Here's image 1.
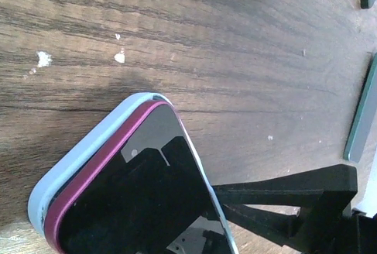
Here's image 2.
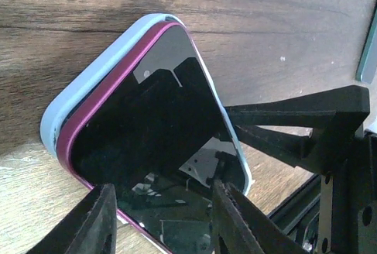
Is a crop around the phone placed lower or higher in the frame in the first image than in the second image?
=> Lower.
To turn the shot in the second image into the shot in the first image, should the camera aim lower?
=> No.
